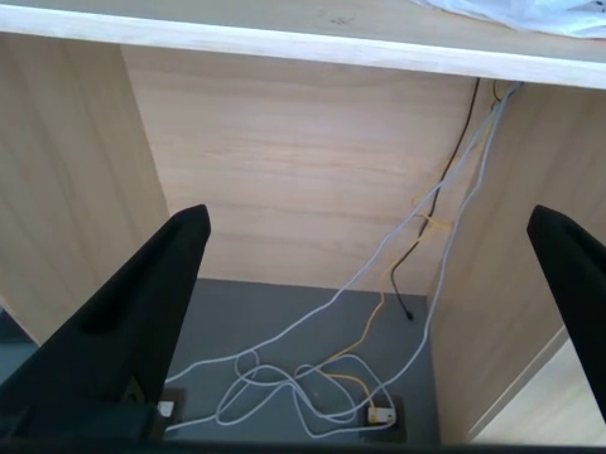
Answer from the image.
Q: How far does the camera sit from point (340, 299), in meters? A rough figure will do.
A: 1.29 m.
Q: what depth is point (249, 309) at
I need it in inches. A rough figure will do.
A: 51 in.
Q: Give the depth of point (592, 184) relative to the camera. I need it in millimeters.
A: 529 mm.
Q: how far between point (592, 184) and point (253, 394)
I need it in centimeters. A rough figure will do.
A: 92 cm.
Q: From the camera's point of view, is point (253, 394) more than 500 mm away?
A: Yes.
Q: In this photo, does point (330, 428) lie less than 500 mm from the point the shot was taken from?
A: No.
